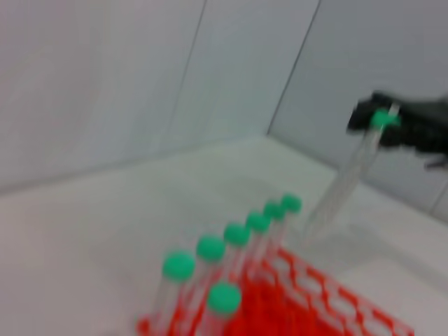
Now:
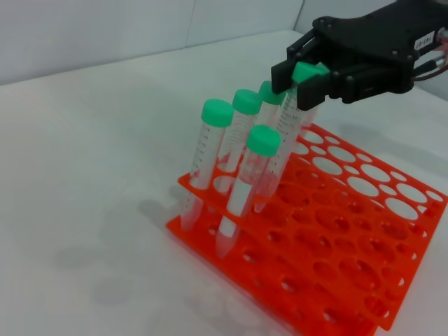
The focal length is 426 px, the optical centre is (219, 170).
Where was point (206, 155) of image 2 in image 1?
[166, 307]
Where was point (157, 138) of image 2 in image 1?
[123, 262]
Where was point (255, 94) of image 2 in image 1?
[218, 240]
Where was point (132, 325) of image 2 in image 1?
out of view
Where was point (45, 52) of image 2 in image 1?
[18, 169]
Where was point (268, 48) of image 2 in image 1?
[243, 154]
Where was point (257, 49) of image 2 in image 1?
[232, 155]
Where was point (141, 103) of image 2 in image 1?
[111, 221]
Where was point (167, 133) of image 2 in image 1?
[134, 255]
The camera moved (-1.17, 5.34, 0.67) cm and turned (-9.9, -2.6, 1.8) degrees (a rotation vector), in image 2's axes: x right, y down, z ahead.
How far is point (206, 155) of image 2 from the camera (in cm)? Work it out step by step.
Same point in image 1: (166, 307)
Lens distortion: small
With the camera's turn undone = (166, 307) rotated by (9.9, 2.6, -1.8) degrees = (190, 230)
Shift in y = 230 - 155 = 75 px
Pixels from centre = 230 - 170 = 60 px
Depth = (focal length * move down - pixels from centre * move ahead) / shift = (426 * 5.34 - 60 * 0.67) / 75 = (2274.84 - 40.2) / 75 = 2234.64 / 75 = 29.8 cm
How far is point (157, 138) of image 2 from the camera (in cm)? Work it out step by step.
Same point in image 1: (123, 262)
Lens distortion: small
With the camera's turn undone = (123, 262) rotated by (9.9, 2.6, -1.8) degrees = (147, 189)
Shift in y = 189 - 138 = 51 px
Pixels from centre = 189 - 170 = 19 px
Depth = (focal length * move down - pixels from centre * move ahead) / shift = (426 * 5.34 - 19 * 0.67) / 51 = (2274.84 - 12.73) / 51 = 2262.11 / 51 = 44.4 cm
